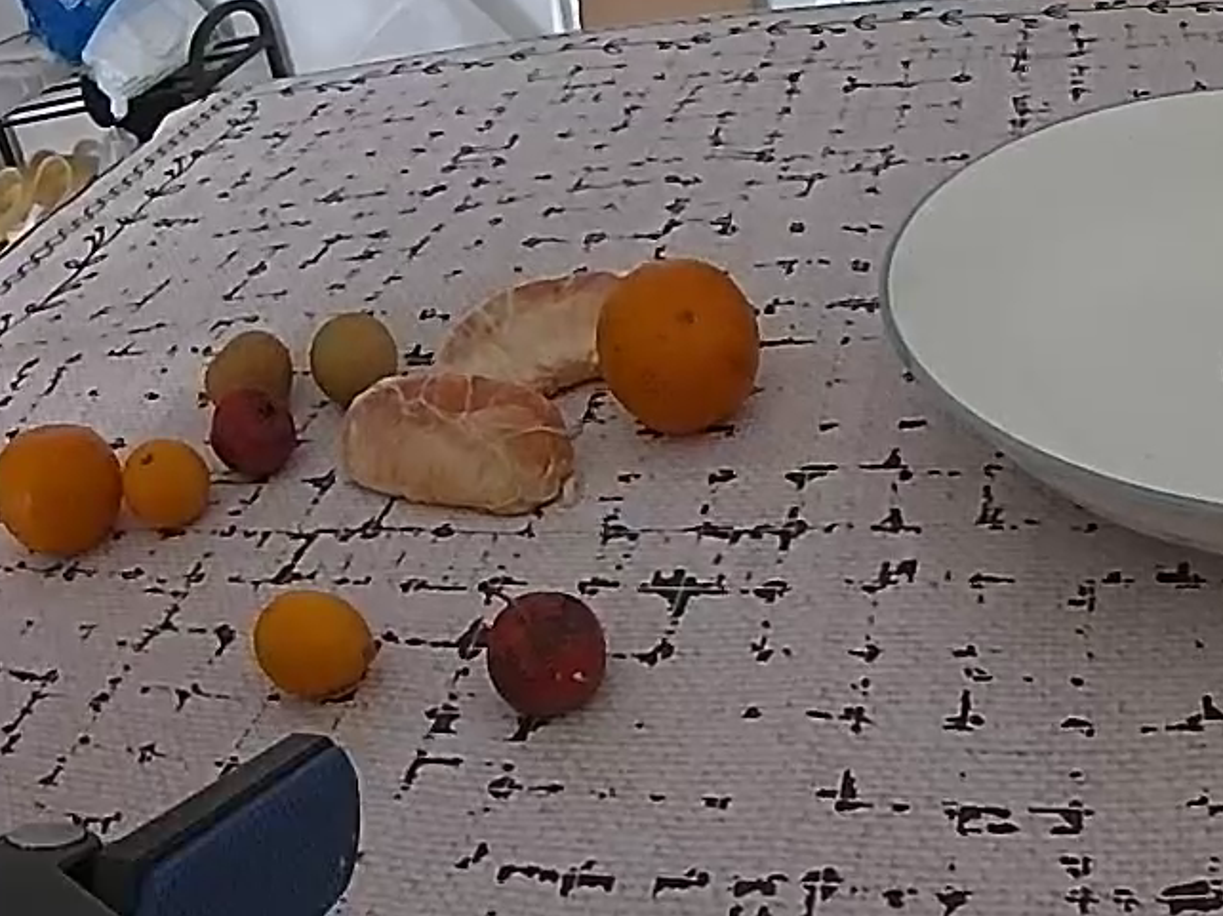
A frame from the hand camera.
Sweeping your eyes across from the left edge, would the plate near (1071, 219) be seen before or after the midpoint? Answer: After.
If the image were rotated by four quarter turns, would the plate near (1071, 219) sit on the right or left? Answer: Right.
